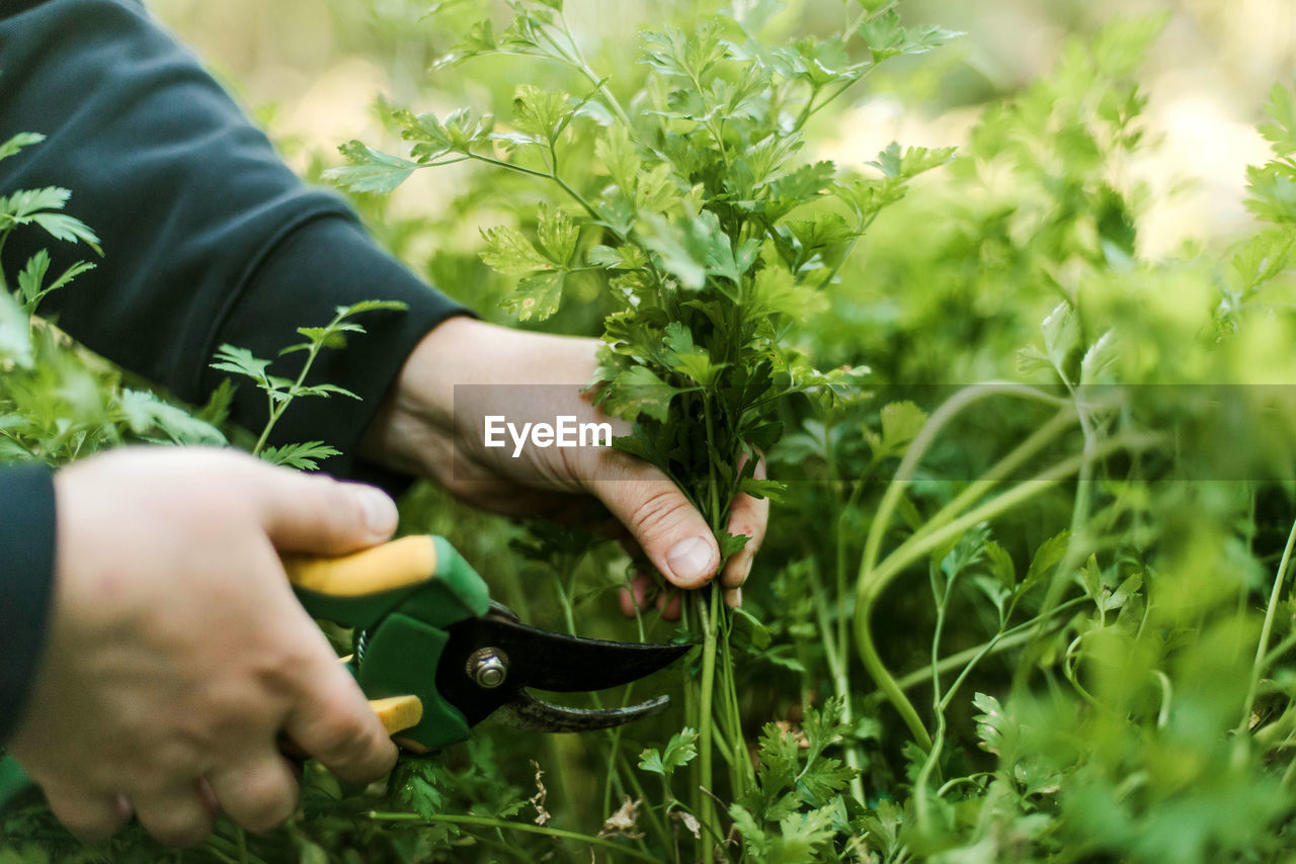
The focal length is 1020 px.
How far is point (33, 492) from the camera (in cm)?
23.5
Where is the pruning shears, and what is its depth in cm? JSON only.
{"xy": [459, 648], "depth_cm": 28.8}
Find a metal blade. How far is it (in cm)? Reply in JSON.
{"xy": [536, 662], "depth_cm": 29.6}
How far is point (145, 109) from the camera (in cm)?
37.2
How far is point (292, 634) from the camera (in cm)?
25.1
